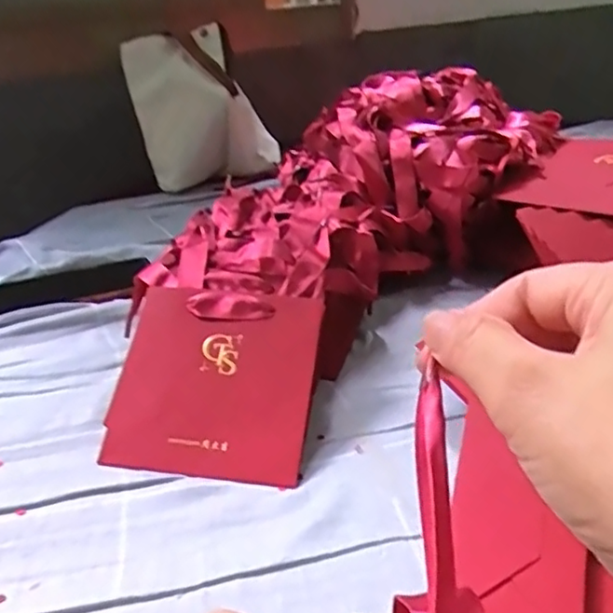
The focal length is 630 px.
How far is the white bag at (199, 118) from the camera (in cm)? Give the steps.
Endpoints: (199, 26), (242, 176)
Real size ≈ 23.0 cm
Size in the image = √((242 − 199)² + (176 − 26)²) = 156 px
Depth = focal length × real size ÷ size in the image = 630 × 23.0 ÷ 156 = 92.9 cm
